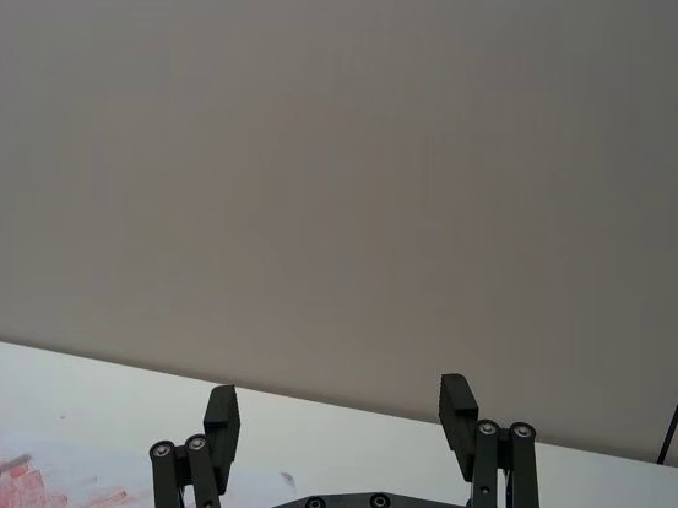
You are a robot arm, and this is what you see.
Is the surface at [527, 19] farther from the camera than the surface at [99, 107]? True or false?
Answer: False.
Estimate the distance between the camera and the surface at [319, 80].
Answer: 348 mm.
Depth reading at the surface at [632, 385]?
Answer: 387 mm.
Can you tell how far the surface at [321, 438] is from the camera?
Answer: 404 mm.
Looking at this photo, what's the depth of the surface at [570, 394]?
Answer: 402 mm.
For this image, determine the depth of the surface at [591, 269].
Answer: 358 mm.
